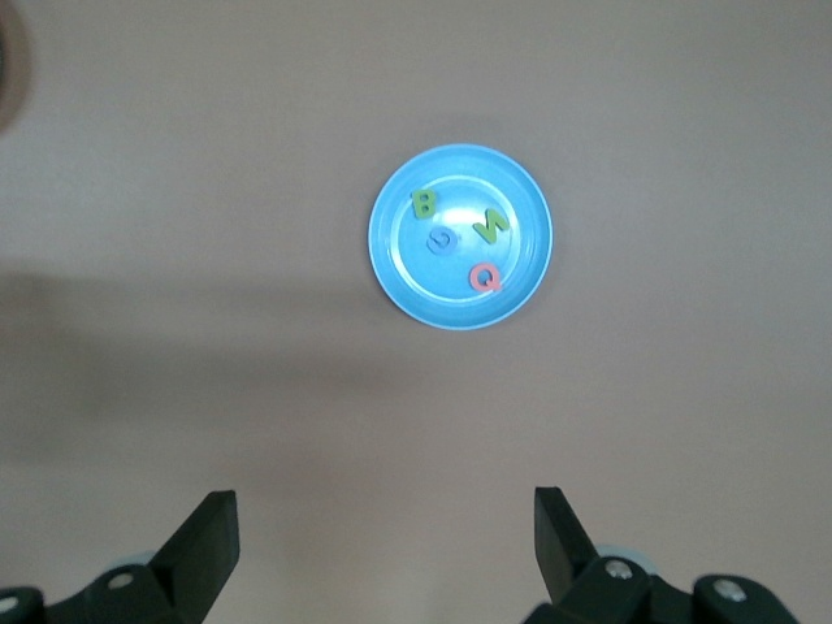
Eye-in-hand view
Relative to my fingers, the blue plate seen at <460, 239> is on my right.
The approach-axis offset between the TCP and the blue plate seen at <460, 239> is 407 mm.
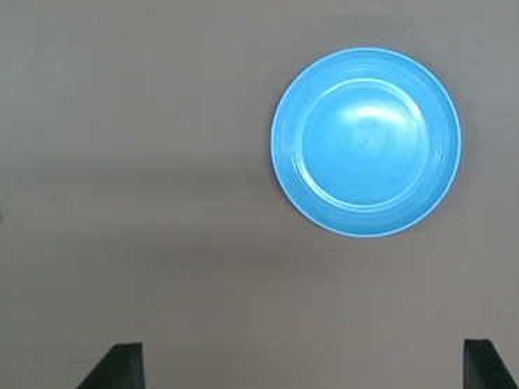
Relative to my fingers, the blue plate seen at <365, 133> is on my right.
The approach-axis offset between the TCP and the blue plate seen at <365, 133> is 421 mm.
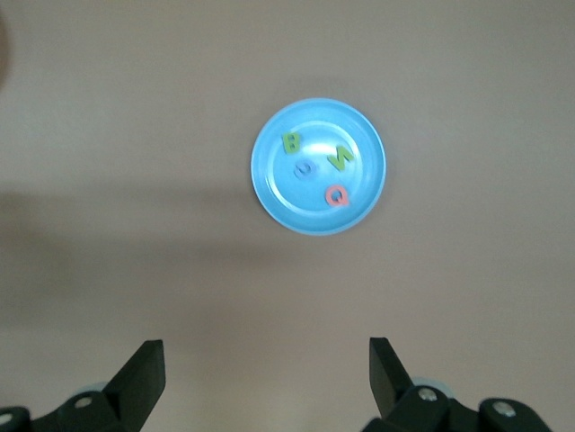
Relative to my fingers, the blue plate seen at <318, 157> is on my right.
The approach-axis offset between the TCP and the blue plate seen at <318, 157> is 376 mm.
